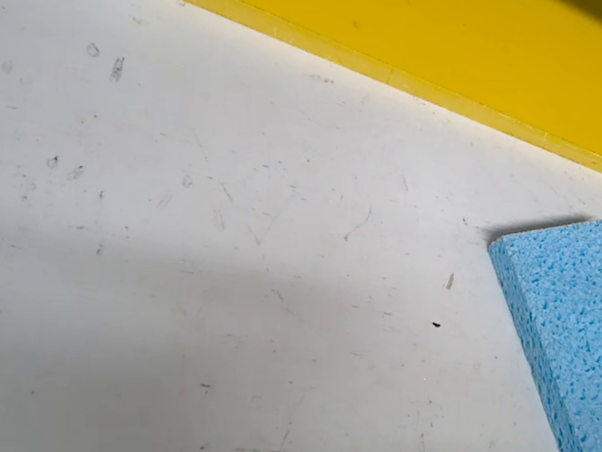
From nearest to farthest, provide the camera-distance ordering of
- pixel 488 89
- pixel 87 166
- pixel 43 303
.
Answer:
pixel 43 303
pixel 87 166
pixel 488 89

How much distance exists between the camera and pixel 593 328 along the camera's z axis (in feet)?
0.837

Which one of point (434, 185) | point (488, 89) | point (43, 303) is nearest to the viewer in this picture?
point (43, 303)

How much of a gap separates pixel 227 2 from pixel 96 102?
0.229ft

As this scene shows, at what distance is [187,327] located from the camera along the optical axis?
22.1 centimetres

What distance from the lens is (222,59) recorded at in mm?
270

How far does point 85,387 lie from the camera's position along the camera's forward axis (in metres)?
0.205

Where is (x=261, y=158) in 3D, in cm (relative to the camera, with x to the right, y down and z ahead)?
(-1.4, -2.6, 25.6)

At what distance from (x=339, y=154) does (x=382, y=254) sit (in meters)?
0.047

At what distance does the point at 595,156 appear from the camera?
310mm

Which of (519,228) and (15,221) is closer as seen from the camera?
(15,221)

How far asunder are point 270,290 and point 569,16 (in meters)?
0.257

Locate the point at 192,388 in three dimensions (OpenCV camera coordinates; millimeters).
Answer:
(-35, 52, 213)

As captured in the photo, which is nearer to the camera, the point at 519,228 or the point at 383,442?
the point at 383,442

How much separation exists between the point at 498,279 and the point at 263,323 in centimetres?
11.3

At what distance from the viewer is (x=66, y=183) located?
23.0cm

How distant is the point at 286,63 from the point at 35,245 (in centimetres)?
12.6

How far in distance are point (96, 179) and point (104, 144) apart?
0.014 metres

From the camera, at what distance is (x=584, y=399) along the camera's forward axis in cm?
23.9

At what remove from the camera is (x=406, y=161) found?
27.9 cm

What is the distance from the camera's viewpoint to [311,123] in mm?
271

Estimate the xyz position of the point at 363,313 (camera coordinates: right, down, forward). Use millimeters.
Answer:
(27, 34, 242)
